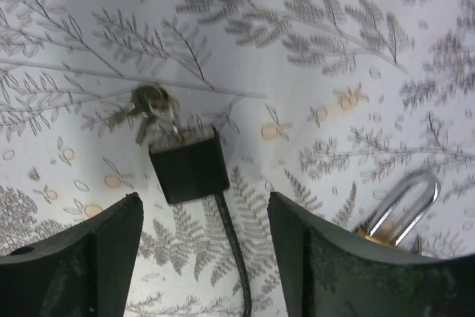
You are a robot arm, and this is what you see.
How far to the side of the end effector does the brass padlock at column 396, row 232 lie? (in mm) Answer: right: 125
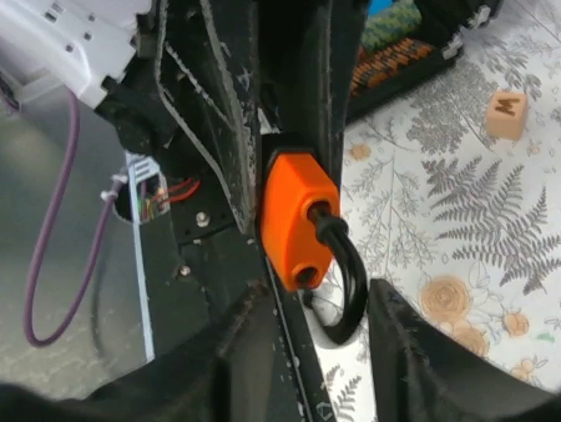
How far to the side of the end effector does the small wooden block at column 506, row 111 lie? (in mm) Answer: right: 161
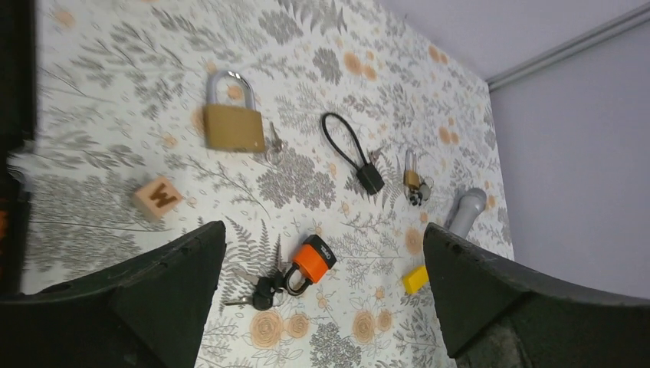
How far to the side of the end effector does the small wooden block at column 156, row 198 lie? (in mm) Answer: left: 150
